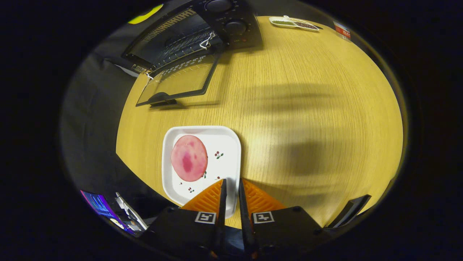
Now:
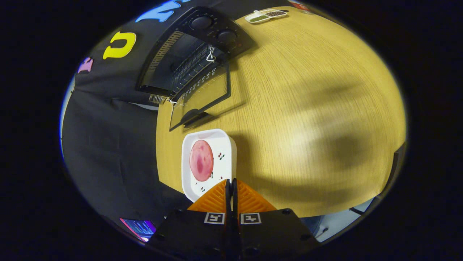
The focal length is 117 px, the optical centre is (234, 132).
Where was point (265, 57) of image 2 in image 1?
[263, 61]
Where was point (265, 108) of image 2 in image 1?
[236, 117]
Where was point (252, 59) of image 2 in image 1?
[248, 59]
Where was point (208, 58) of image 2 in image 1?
[202, 44]
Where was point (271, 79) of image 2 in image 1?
[257, 87]
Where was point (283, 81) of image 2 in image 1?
[269, 93]
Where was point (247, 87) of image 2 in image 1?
[228, 87]
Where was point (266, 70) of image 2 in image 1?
[257, 76]
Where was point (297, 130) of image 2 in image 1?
[260, 150]
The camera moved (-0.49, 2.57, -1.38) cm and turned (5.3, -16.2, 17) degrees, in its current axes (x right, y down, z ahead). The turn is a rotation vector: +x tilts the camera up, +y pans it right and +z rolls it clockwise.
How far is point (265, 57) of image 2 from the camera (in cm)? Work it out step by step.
Match in image 1: (263, 61)
Lens distortion: too large to triangulate
Depth ≈ 18.3 cm
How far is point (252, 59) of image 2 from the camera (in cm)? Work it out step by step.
Match in image 1: (248, 59)
Lens distortion: too large to triangulate
Depth ≈ 20.5 cm
